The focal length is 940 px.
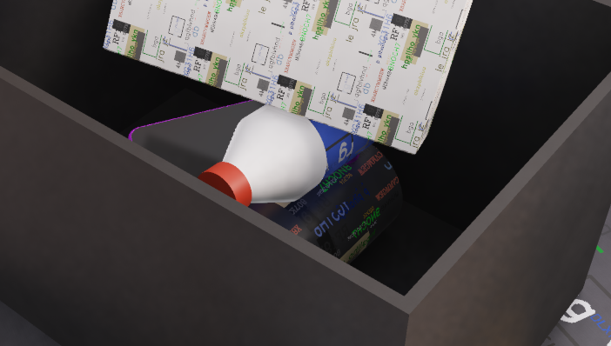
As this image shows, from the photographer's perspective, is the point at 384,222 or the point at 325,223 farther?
the point at 384,222

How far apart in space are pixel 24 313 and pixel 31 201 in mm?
136

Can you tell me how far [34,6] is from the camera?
638 mm

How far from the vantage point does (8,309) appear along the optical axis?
0.634 meters

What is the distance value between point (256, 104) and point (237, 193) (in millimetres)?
145

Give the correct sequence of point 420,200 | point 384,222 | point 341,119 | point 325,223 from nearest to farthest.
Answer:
point 341,119 → point 325,223 → point 384,222 → point 420,200

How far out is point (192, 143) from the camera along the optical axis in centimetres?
61.4

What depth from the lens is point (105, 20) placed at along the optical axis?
0.700m

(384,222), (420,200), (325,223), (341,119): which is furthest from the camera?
(420,200)

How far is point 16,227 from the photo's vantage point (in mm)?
551

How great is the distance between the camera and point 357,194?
0.619 metres

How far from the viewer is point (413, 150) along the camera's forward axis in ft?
1.699

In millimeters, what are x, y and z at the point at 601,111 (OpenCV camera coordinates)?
(148, -31, 467)

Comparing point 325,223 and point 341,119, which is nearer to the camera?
point 341,119

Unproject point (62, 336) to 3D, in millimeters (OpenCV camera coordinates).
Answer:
(-157, 106, 602)

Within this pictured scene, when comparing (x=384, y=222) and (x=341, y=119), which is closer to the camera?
(x=341, y=119)

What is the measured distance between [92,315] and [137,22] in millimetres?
173

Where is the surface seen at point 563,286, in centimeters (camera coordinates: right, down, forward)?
(16.3, 7.2, 59.1)

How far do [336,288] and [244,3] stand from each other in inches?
8.22

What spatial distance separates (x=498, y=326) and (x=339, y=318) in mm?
136

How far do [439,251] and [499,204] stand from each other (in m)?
0.280

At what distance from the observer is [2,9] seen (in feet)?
2.024

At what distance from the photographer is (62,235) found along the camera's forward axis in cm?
51.6
